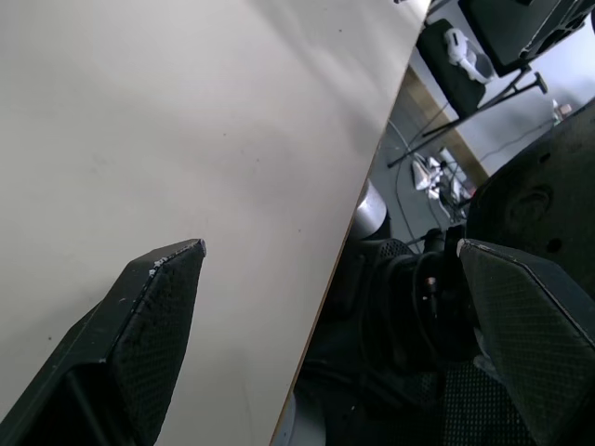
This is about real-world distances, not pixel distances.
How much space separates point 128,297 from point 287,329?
0.09 meters

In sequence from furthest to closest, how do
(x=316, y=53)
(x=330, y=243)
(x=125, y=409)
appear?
(x=316, y=53) > (x=330, y=243) > (x=125, y=409)

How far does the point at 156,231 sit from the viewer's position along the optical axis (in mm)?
122

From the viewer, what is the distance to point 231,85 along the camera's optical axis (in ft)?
0.56

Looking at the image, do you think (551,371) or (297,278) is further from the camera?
(297,278)

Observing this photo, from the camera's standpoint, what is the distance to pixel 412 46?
0.37 meters

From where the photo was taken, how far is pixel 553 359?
2.50 inches

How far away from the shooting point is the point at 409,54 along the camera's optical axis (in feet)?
1.16

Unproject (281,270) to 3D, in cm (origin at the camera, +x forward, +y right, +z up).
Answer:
(15.2, -0.7, -2.0)

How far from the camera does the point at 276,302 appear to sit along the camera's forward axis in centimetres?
14.4

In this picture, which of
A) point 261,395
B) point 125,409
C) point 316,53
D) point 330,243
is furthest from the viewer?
point 316,53

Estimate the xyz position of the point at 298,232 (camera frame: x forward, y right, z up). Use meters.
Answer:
(0.167, 0.000, -0.005)

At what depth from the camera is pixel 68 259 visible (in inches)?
4.04

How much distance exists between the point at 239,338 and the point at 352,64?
21.9 centimetres

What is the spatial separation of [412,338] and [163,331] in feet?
0.66

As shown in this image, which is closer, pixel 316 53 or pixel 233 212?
pixel 233 212

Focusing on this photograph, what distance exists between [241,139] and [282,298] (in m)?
0.07

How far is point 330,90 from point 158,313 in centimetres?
19.7

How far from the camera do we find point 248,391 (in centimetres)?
12.1

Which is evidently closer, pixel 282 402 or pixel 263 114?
pixel 282 402

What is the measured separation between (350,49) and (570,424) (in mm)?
267

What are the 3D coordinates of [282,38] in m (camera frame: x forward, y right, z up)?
(0.216, -0.009, 0.109)

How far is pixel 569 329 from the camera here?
6.1cm
